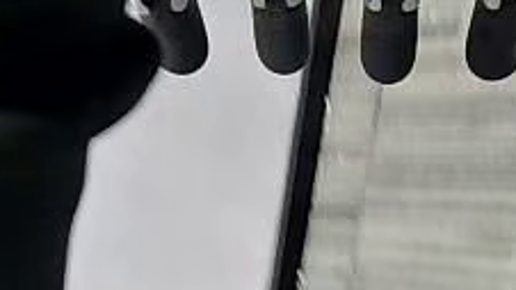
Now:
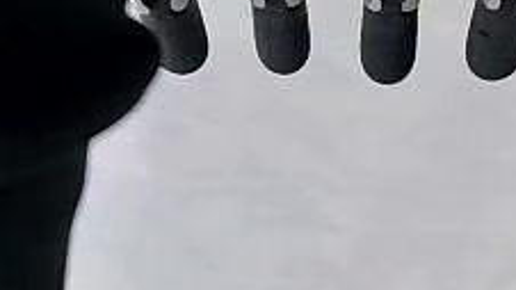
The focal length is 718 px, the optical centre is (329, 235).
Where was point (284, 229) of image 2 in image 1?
out of view
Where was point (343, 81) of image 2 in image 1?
hidden
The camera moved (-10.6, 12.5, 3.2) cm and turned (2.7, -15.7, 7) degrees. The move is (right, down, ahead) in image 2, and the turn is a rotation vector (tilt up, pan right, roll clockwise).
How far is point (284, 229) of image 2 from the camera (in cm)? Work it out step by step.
Same point in image 1: out of view, so can't triangulate
Depth by eye ~ 51.7 cm
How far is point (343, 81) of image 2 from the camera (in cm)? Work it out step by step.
Same point in image 1: hidden, so can't triangulate
Depth by eye ~ 55.7 cm
